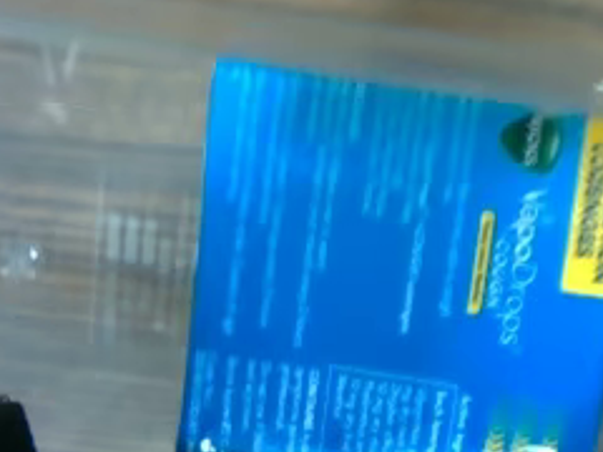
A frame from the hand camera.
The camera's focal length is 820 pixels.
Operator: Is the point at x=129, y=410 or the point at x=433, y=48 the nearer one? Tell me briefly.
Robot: The point at x=433, y=48 is nearer.
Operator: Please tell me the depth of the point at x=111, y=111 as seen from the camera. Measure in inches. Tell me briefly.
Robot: Approximately 7.4 inches.
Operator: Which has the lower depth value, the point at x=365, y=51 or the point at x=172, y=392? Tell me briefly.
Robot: The point at x=365, y=51, I think.
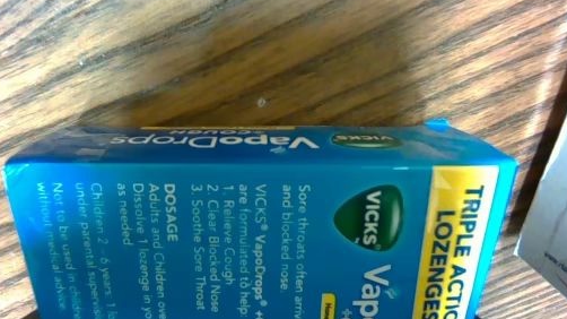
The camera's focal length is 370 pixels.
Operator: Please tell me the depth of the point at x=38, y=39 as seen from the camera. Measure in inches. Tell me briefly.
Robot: Approximately 2.8 inches.
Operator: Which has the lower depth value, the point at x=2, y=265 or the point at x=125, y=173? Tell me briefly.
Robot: The point at x=125, y=173, I think.
